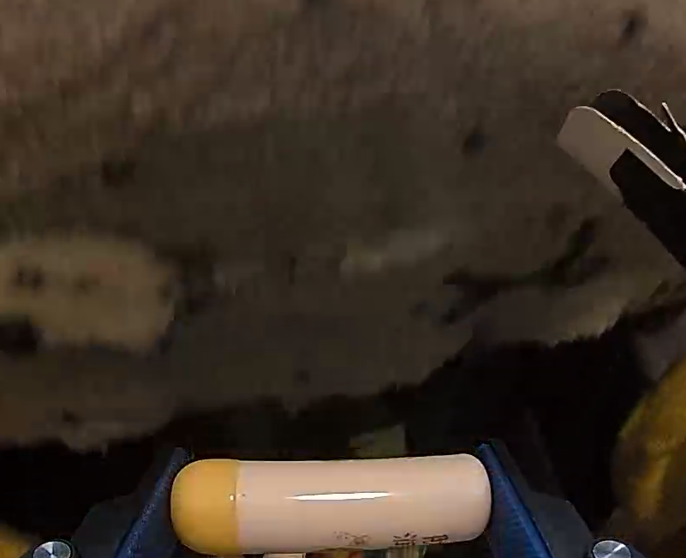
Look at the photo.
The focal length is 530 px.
In this picture, how far from the camera is point x=270, y=224?
A: 92mm
B: 150mm
B
What's the distance to point x=278, y=135 from the camera position?
A: 72mm
B: 41mm
C: 128mm
D: 226mm
C
How far is point x=60, y=242 from where the picture was taken?
A: 36mm
B: 67mm
C: 19mm
D: 128mm
D
I need the actual distance from point x=247, y=125 to point x=60, y=242, not the on-screen one.
A: 60mm
B: 32mm
A
